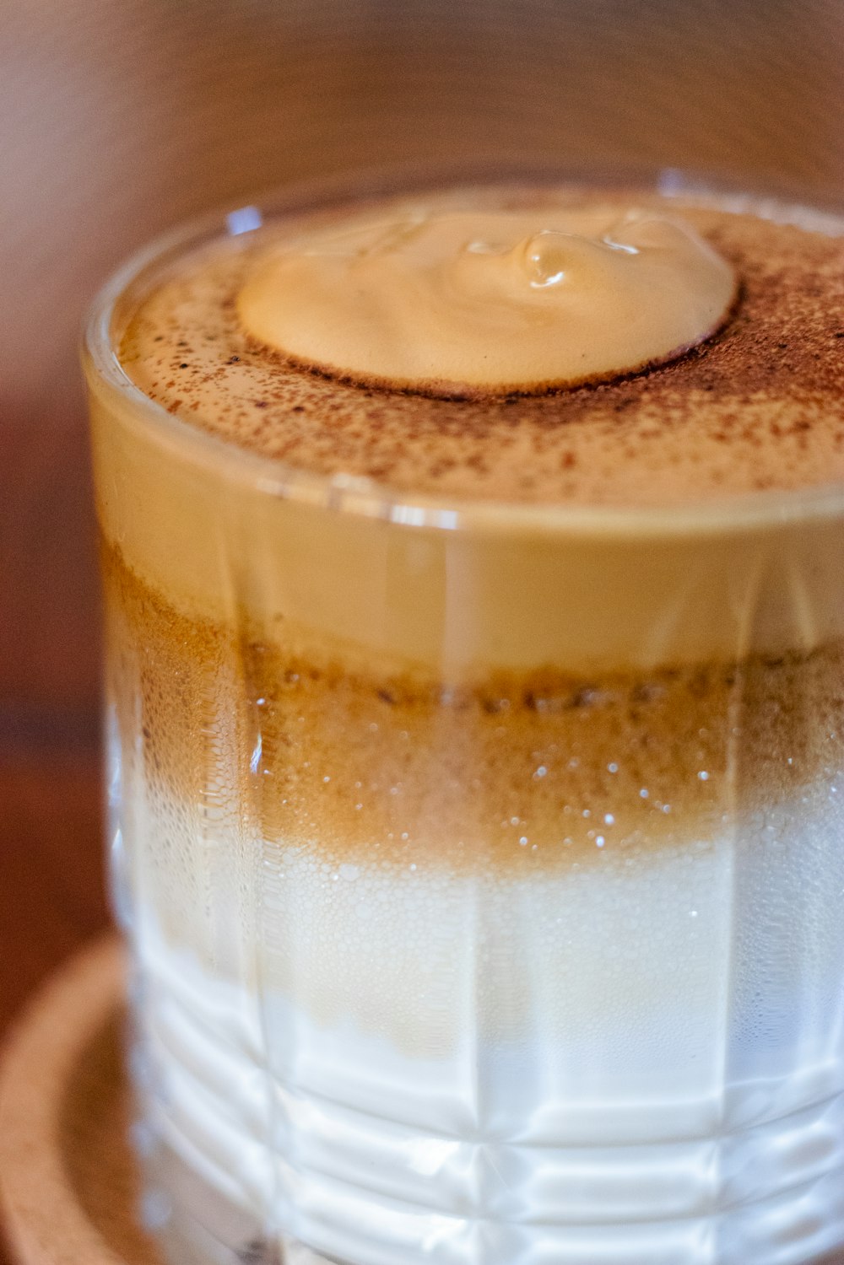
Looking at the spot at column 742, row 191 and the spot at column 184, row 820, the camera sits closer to the spot at column 184, row 820.
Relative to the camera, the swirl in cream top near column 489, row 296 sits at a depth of 20.0 cm.
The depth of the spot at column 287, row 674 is 18.4 cm.
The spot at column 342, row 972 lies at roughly 19.1 cm from the camera.
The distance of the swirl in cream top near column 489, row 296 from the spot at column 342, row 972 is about 6.4 cm.
